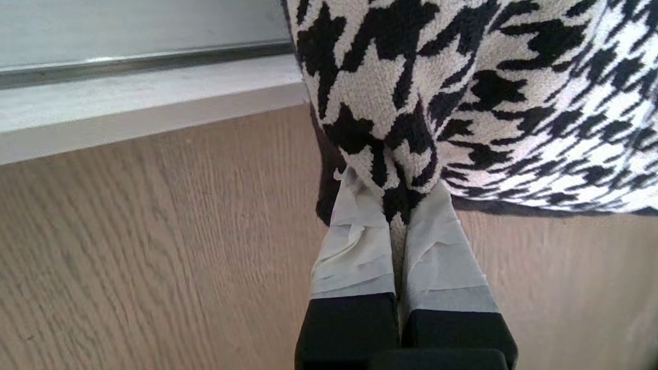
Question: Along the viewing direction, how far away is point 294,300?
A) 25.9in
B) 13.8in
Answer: B

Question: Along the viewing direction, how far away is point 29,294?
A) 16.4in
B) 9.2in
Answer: B

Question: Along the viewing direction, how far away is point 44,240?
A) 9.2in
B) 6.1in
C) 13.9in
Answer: A

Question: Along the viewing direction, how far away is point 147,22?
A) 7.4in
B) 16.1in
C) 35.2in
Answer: A

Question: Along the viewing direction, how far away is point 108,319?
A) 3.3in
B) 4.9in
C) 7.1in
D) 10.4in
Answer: D

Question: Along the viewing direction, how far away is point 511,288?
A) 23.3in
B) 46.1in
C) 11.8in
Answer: A

